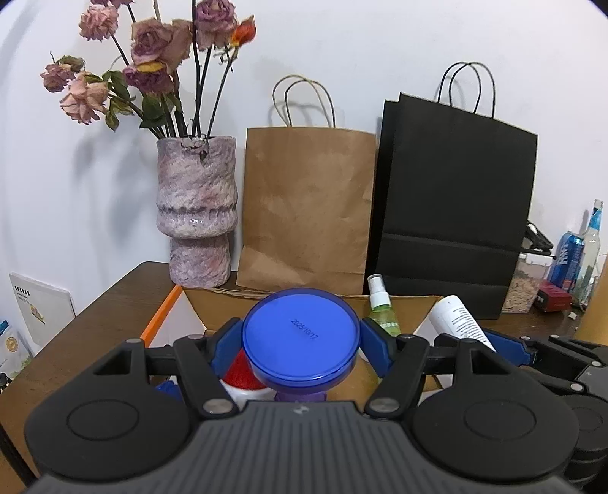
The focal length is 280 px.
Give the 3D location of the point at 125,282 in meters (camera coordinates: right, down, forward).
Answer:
(-0.316, 0.051, 0.435)

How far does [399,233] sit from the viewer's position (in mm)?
383

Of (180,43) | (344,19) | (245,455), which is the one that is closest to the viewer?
(245,455)

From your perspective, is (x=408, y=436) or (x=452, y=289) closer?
(x=408, y=436)

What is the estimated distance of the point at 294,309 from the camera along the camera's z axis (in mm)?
155

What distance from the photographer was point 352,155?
398 millimetres

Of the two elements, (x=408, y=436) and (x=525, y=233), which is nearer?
(x=408, y=436)

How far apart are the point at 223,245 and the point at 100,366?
0.39m

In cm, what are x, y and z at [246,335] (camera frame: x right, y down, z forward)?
(-3.0, 4.3, 14.2)

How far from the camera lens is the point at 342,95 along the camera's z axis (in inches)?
16.53

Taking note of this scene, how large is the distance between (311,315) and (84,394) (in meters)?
0.12

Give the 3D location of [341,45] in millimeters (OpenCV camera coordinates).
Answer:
(66, -354, 385)

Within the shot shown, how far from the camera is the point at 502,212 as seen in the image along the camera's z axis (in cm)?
35.5

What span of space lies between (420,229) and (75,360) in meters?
0.49

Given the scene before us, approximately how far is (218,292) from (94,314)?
0.22m

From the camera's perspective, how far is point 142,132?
46.1 centimetres

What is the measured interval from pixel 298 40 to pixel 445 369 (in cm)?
50.9

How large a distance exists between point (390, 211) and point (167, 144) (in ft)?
1.07

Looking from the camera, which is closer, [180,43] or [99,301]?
[180,43]

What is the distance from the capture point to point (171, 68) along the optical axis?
25.8 centimetres

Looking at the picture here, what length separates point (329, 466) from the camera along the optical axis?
4.1 centimetres

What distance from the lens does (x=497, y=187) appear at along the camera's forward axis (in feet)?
1.13

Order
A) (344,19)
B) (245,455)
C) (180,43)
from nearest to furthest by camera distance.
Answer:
(245,455), (180,43), (344,19)
